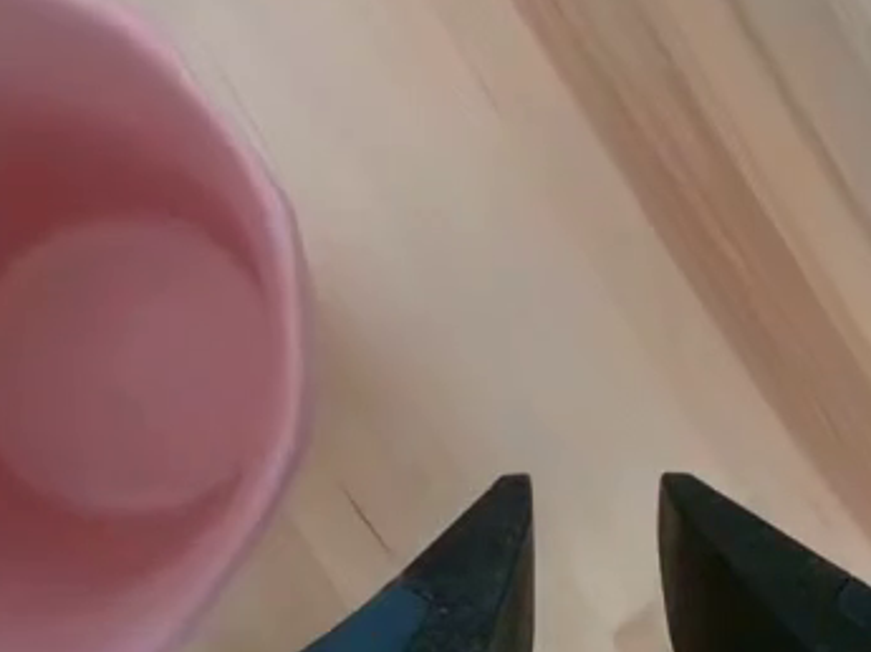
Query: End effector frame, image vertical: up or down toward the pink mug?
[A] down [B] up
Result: [B]
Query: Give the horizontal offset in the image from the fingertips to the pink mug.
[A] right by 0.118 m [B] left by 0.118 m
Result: [B]
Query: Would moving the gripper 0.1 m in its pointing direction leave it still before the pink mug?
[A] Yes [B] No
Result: [B]
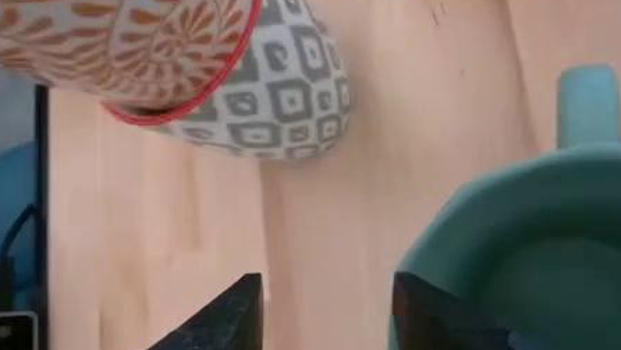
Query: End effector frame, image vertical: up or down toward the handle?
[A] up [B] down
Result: [A]
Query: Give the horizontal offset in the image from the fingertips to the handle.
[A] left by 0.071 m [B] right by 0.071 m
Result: [B]
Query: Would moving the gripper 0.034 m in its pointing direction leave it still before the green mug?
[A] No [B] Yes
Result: [B]
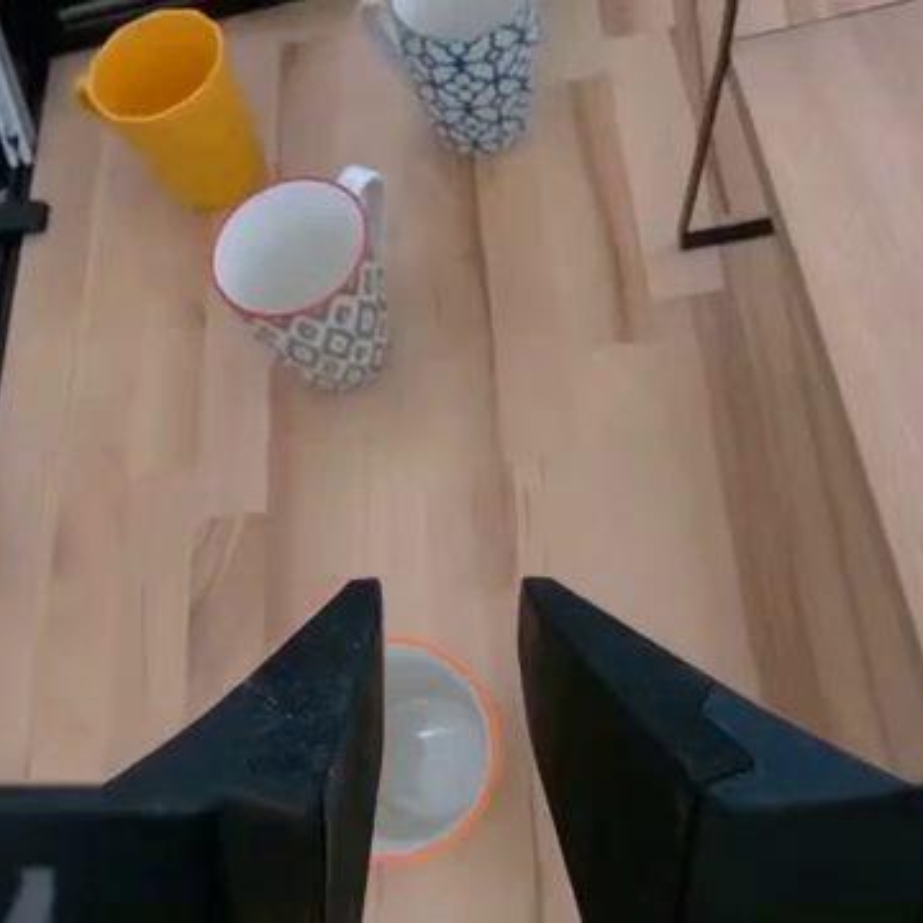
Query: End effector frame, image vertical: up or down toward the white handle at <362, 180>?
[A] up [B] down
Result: [A]
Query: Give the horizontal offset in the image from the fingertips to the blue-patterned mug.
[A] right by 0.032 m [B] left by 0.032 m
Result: [A]
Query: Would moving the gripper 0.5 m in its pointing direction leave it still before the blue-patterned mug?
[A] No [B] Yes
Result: [A]
